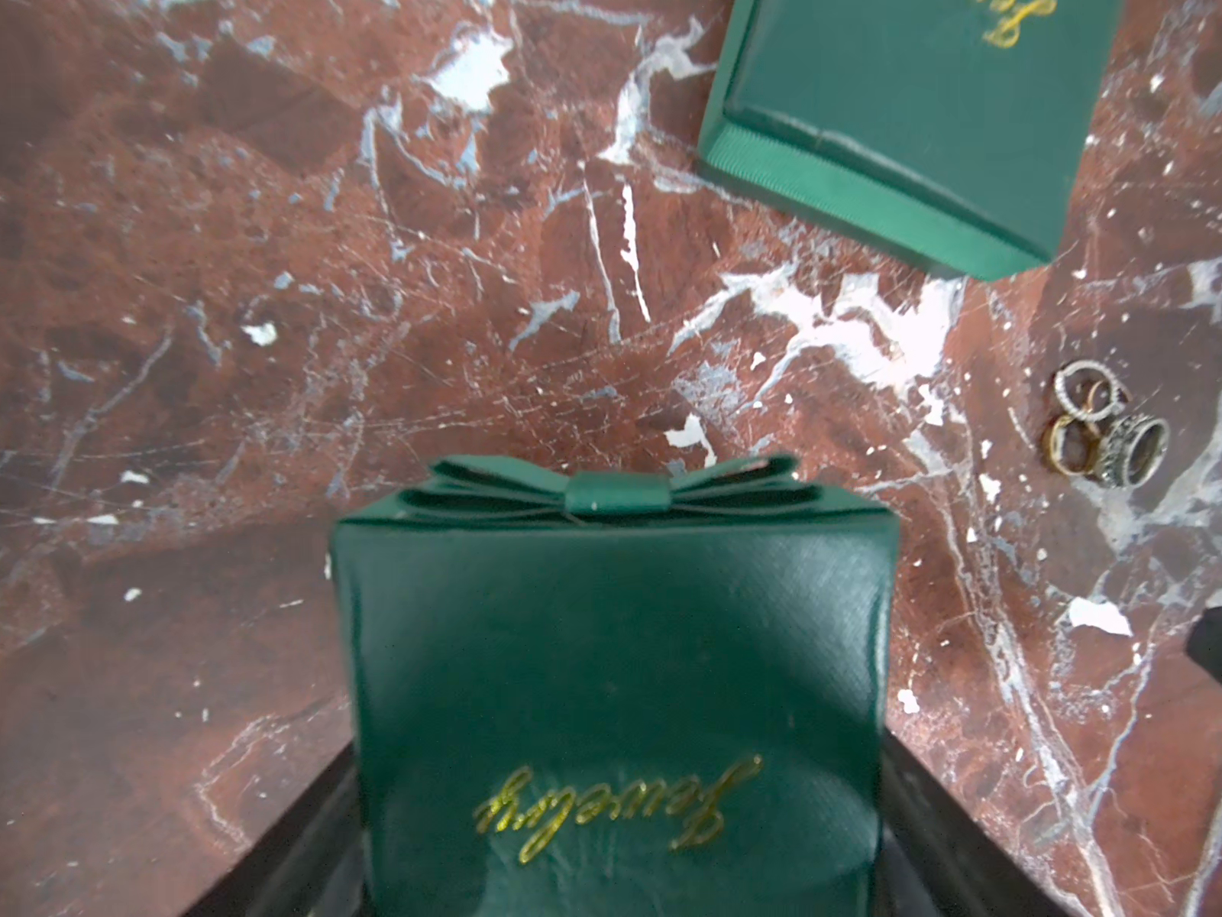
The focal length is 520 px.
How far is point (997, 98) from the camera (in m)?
0.112
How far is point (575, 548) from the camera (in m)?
0.073
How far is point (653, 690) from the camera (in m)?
0.077
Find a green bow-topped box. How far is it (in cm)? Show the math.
Location: (619, 641)
Edge pixels: (352, 686), (884, 686)
Apparent span = 884 − 352 = 532 px
True span ≈ 8.0 cm
Depth = focal length × true span / apparent span = 520 × 8.0 / 532 = 7.8 cm
